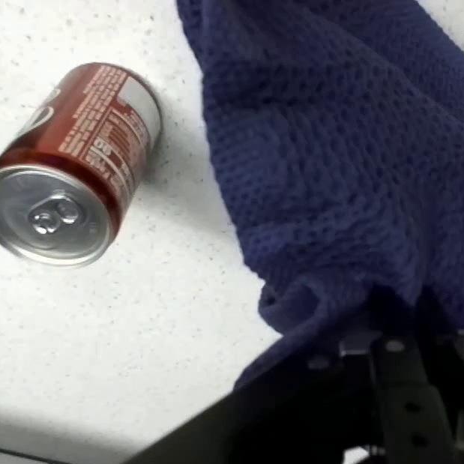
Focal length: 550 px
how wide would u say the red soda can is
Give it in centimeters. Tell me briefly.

5.4 centimetres, roughly.

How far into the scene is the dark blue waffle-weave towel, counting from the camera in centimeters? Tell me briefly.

13.9 centimetres, roughly.

